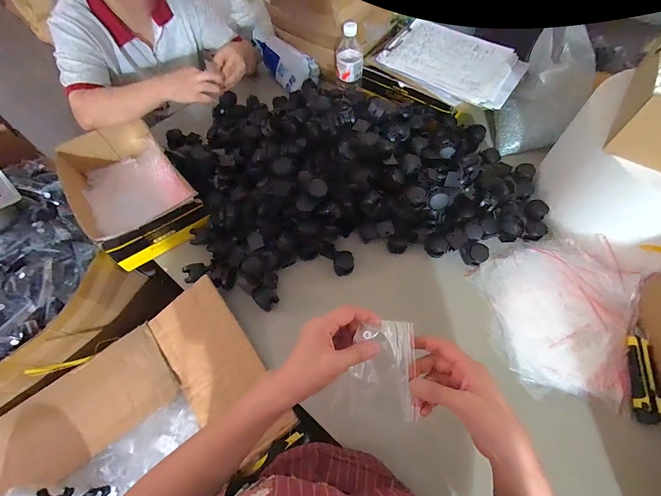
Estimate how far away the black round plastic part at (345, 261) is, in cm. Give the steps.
Endpoints: (343, 250), (343, 276)
Physical size ≈ 5.3 cm
Size in the image = 276 - 250 = 26 px
Focal length ≈ 300 px
Distance from the camera = focal length * physical size / size in the image = 300 * 5.3 / 26 = 61.2 cm
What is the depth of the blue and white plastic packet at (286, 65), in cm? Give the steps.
Endpoints: (253, 40), (319, 79)
Physical size ≈ 24.4 cm
Size in the image = sqrt((319 - 253)^2 + (79 - 40)^2) = 77 px
Distance from the camera = focal length * physical size / size in the image = 300 * 24.4 / 77 = 95.1 cm
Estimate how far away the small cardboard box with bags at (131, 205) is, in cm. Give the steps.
Endpoints: (89, 131), (157, 257)
Physical size ≈ 33.4 cm
Size in the image = sqrt((157 - 89)^2 + (257 - 131)^2) = 143 px
Distance from the camera = focal length * physical size / size in the image = 300 * 33.4 / 143 = 70.1 cm
